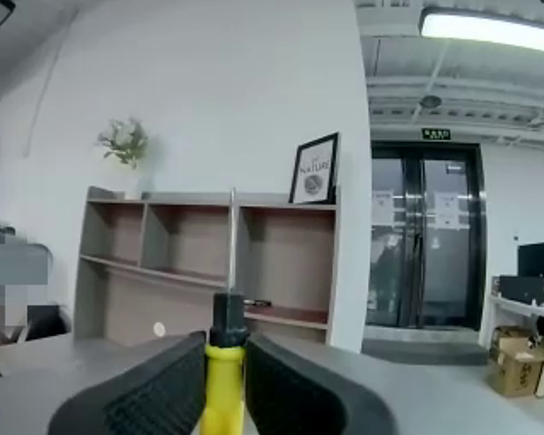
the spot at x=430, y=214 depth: 3312 millimetres
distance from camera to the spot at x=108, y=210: 926 millimetres
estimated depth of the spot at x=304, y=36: 865 millimetres
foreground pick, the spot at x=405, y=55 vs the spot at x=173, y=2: the spot at x=173, y=2
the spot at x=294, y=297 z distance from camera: 757 millimetres
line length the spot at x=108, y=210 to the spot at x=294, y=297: 804 millimetres
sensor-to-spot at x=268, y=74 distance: 876 millimetres
